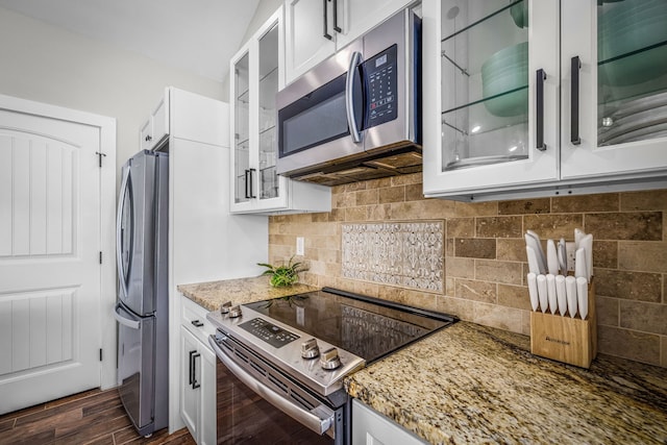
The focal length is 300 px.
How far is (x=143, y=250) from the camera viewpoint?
5.93ft

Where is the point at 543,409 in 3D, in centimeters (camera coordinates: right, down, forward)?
(43, 39, 62)

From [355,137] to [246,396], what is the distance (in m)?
1.04

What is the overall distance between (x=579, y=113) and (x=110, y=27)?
10.4ft

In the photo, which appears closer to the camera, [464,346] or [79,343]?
[464,346]

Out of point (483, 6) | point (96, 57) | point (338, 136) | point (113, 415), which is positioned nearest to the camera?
point (483, 6)

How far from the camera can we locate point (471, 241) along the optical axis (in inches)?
46.8

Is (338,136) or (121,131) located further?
(121,131)

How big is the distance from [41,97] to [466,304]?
3.15m

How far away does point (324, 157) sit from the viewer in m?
1.25

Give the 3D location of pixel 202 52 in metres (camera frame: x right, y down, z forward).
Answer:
(-1.20, -1.56, 2.76)

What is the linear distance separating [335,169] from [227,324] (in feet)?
2.65

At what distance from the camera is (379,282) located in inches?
60.4

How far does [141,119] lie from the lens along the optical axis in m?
2.63

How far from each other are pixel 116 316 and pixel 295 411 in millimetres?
1833

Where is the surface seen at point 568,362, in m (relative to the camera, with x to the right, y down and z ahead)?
(0.63, 0.37, 0.80)

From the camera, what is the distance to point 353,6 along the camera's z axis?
3.99 ft

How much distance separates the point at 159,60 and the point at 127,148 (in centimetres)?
85

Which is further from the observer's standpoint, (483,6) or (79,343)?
(79,343)

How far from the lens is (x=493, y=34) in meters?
0.91

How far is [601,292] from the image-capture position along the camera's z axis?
903 millimetres

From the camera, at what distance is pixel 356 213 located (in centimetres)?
167

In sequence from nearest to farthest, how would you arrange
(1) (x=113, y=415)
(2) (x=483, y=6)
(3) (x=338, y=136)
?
(2) (x=483, y=6) → (3) (x=338, y=136) → (1) (x=113, y=415)
